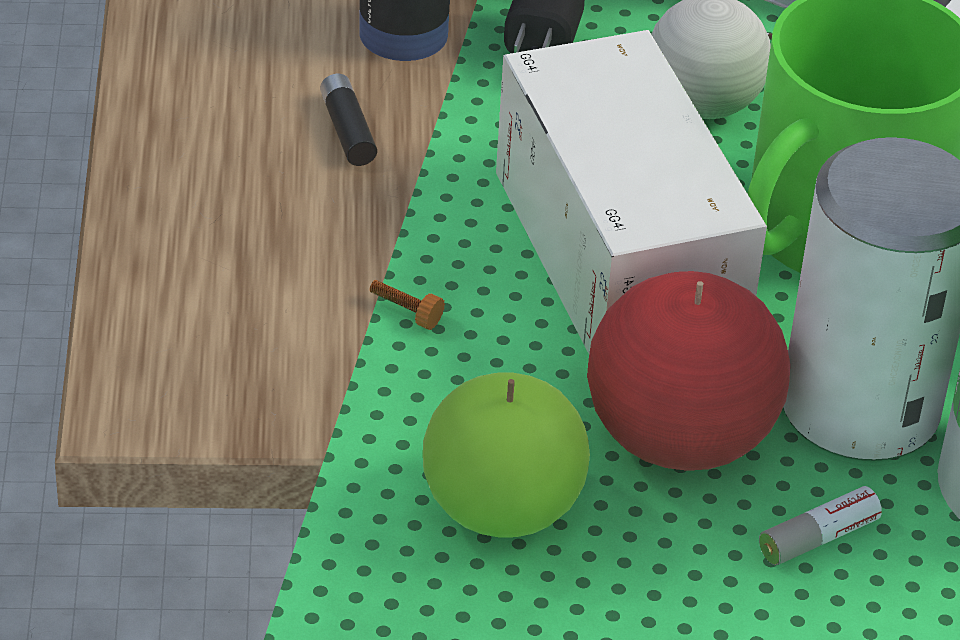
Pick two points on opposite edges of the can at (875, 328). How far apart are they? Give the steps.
Physical size ≈ 13.2 cm
Edge pixels: (854, 458), (907, 139)
Size in the image = √((907 − 854)² + (458 − 139)²) = 323 px
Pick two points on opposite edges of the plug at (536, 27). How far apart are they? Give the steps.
Physical size ≈ 3.3 cm
Edge pixels: (505, 27), (577, 27)
Size in the image = 577 − 505 = 72 px
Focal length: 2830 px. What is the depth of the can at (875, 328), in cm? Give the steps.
Distance = focal length × physical size / size in the image = 2830 × 13.2 / 323 = 115.7 cm
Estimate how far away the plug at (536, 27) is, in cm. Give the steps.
Distance = focal length × physical size / size in the image = 2830 × 3.3 / 72 = 129.7 cm
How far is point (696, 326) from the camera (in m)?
1.096
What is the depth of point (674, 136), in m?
1.186
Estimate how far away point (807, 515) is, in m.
1.107
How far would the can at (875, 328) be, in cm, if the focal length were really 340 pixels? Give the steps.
Distance = focal length × physical size / size in the image = 340 × 13.2 / 323 = 13.9 cm
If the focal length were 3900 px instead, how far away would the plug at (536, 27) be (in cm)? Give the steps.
Distance = focal length × physical size / size in the image = 3900 × 3.3 / 72 = 178.8 cm
